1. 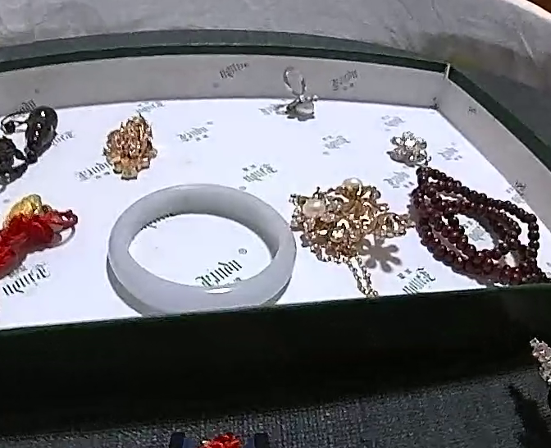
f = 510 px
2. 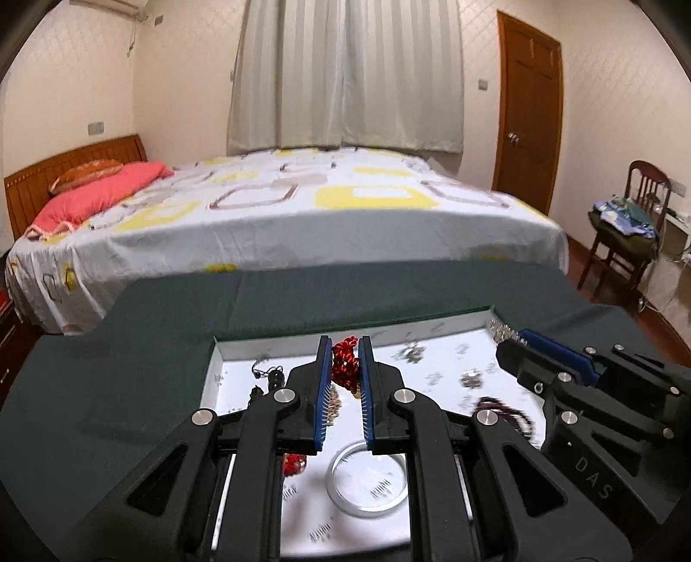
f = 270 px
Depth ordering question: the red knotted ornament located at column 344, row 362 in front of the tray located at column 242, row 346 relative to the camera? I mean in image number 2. yes
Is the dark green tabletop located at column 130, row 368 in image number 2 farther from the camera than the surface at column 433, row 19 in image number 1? no
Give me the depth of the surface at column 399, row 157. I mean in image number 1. about 274 mm
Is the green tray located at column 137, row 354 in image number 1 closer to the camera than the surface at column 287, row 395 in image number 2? no
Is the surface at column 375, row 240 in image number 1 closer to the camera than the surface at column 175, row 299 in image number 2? yes
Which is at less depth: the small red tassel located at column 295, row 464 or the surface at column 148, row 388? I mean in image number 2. the small red tassel located at column 295, row 464
